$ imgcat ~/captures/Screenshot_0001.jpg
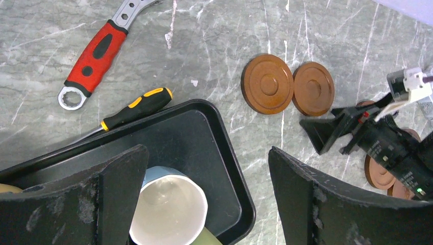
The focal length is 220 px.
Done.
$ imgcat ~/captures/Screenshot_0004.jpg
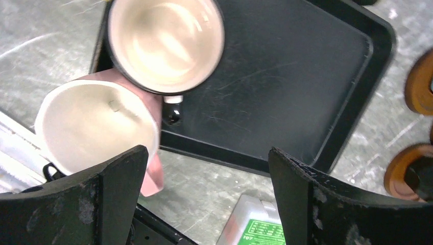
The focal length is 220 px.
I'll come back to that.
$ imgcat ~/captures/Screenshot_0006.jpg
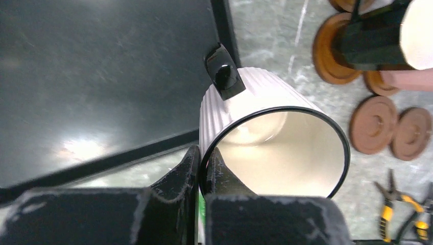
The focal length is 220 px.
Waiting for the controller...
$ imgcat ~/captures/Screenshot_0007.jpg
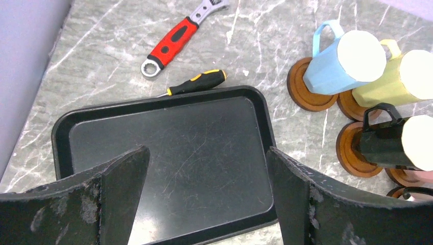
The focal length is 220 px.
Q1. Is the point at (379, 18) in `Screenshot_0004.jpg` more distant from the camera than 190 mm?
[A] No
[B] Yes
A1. B

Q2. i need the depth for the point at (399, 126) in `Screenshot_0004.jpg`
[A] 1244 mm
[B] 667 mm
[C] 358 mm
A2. C

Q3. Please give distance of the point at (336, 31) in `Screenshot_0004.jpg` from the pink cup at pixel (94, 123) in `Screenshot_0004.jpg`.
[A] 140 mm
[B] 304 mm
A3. B

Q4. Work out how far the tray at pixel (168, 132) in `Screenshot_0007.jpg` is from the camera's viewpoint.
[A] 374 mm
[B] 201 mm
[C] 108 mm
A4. A

